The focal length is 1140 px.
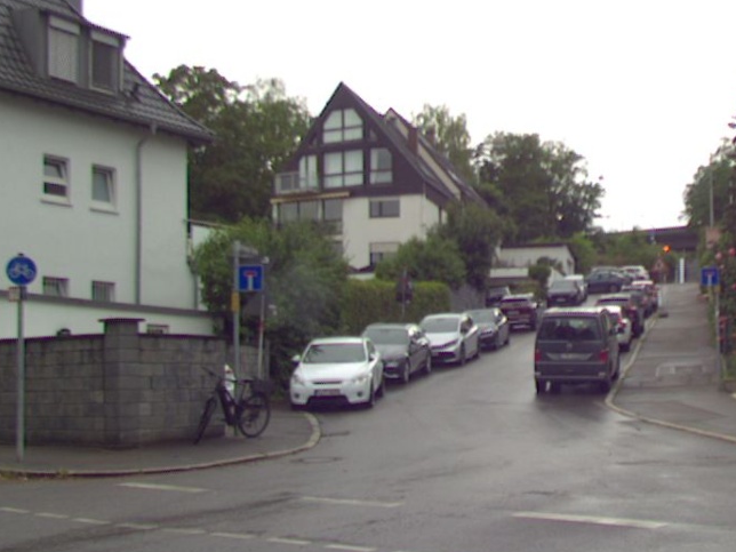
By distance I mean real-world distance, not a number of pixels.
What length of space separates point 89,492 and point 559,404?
14.8 meters

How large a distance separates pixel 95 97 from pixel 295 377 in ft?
28.0

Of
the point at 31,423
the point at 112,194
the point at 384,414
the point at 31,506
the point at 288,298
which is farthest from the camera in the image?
the point at 112,194

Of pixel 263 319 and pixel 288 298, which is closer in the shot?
pixel 263 319

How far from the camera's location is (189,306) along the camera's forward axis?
32.1 metres

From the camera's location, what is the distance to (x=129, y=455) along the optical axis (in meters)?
17.5

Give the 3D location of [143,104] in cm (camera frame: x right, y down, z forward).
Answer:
(-584, -438, 3151)

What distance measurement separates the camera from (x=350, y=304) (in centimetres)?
3400

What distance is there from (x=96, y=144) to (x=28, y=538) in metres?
20.6

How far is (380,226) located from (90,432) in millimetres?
51740

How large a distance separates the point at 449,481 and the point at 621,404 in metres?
12.7

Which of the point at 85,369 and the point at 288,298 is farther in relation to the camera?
the point at 288,298

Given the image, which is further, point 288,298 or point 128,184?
point 128,184

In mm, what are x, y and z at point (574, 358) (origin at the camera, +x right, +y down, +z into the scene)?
(4954, 1918, 26780)

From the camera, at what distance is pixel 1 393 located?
779 inches

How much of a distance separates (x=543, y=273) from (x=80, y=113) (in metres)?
51.2

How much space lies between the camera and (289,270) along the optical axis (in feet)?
94.3

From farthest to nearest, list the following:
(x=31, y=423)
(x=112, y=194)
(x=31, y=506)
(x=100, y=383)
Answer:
(x=112, y=194), (x=31, y=423), (x=100, y=383), (x=31, y=506)

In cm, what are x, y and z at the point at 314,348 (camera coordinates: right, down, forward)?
(-116, 162, 2635)

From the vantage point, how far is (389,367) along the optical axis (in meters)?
30.1

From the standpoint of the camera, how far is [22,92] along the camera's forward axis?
27.6 metres

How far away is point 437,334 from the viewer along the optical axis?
37.8 metres

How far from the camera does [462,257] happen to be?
2088 inches
